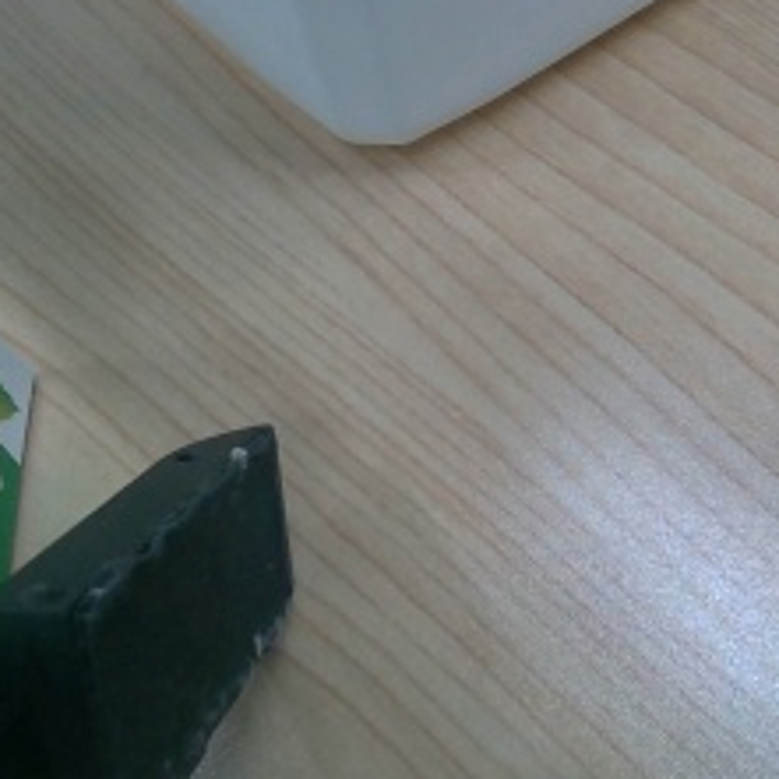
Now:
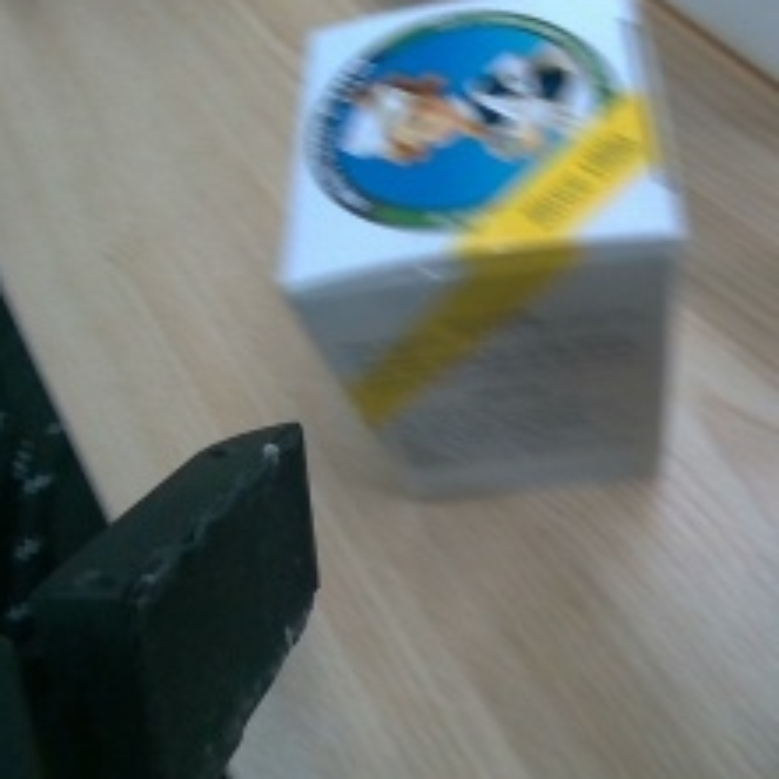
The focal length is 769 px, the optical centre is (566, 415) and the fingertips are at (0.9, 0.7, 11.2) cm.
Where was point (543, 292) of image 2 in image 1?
out of view
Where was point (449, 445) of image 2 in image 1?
out of view
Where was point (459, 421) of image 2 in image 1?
out of view
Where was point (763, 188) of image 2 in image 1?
[250, 240]
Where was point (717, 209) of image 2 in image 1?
[182, 274]
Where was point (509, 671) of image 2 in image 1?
out of view
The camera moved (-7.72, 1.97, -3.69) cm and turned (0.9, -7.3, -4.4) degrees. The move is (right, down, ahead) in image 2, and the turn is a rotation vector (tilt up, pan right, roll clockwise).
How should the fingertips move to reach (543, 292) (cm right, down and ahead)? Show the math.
Same point in image 1: out of view, so can't triangulate
Depth ≈ 9.5 cm
Right of the camera = (x - centre x) × depth / focal length = (543 - 566) × 9.5 / 769 = -0.3 cm
Down from the camera = (y - centre y) × depth / focal length = (292 - 415) × 9.5 / 769 = -1.5 cm
From the fingertips = (right, down, depth) - fingertips = (-0.3, -1.5, 9.5) - (0.9, 0.7, 11.2) = (-1.2, -2.2, -1.7) cm
If I closed now, would that point be between the fingertips? no
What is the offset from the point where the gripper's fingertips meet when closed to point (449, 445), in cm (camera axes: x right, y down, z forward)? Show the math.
Same point in image 1: out of view, so can't triangulate
Depth ≈ 12.5 cm
Right of the camera = (x - centre x) × depth / focal length = (449 - 566) × 12.5 / 769 = -1.9 cm
Down from the camera = (y - centre y) × depth / focal length = (445 - 415) × 12.5 / 769 = 0.5 cm
From the fingertips = (right, down, depth) - fingertips = (-1.9, 0.5, 12.5) - (0.9, 0.7, 11.2) = (-2.8, -0.2, 1.3) cm
If I closed now, would that point be between the fingertips? maybe
